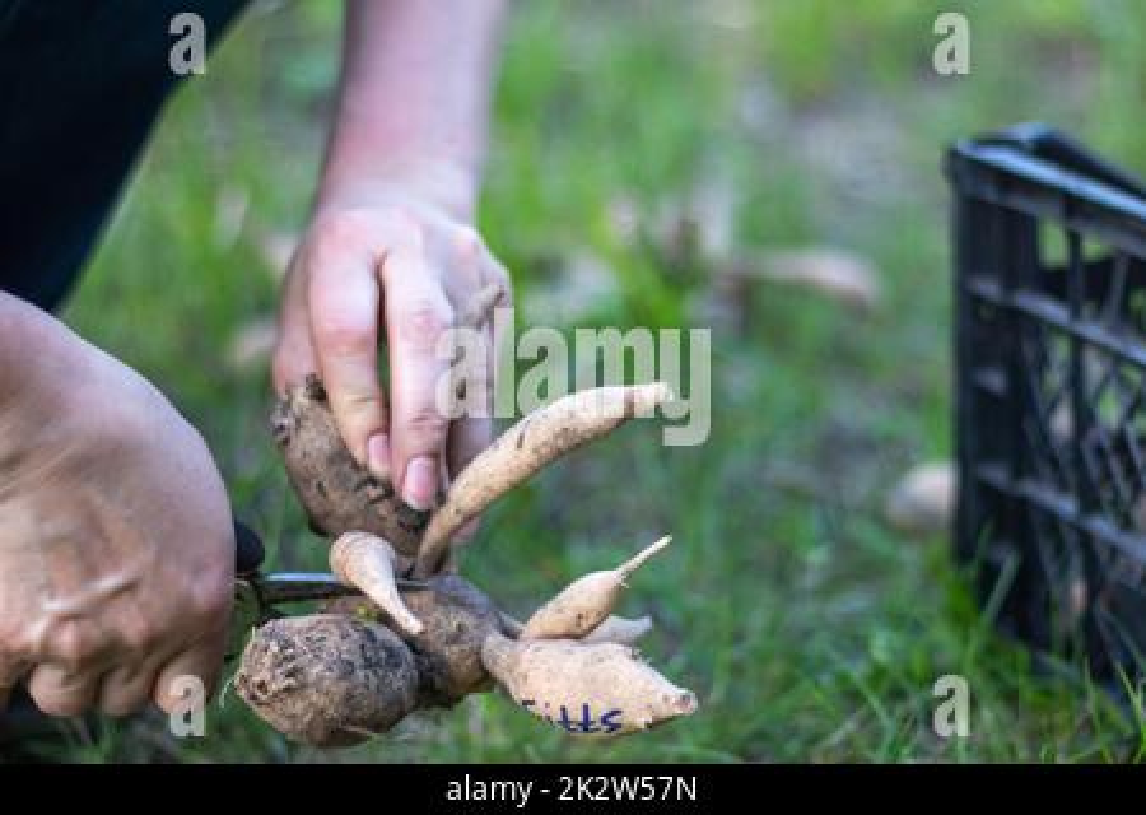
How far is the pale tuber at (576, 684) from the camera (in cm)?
111.5
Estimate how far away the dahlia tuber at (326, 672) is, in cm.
112.3
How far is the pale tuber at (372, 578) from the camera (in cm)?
114.9
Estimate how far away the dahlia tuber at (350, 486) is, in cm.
120.2
